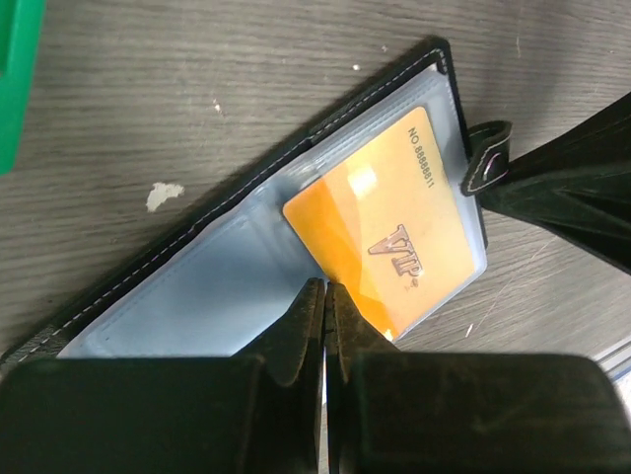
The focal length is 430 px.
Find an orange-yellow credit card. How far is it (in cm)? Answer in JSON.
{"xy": [375, 219], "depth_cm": 14.6}
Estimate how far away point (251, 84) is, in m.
0.114
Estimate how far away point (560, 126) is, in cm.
20.3
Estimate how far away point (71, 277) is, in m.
0.109
